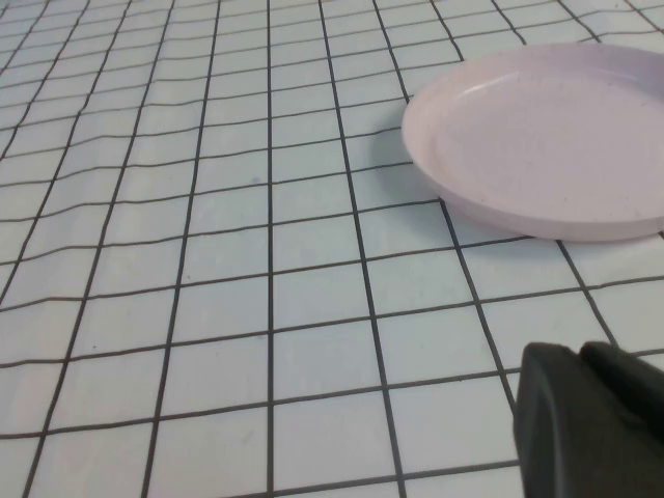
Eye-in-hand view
Could you check which is nearer to the camera, the surface at <554, 164> or the surface at <252, 149>? Answer: the surface at <554, 164>
Determine the distance from the surface at <490, 387> to the surface at <554, 164>. Answer: 15.4 cm
Is the surface at <490, 387> or is the surface at <363, 201> the farther one from the camera? Answer: the surface at <363, 201>
Can you tell me whether the surface at <599, 122> or the surface at <65, 76> is closer to the camera? Answer: the surface at <599, 122>
Checking: how far is the surface at <514, 308> from my camera right now? Answer: 28.5 cm
Between the surface at <514, 308> and the surface at <252, 149>, what's the distance? Answer: 20.8 cm
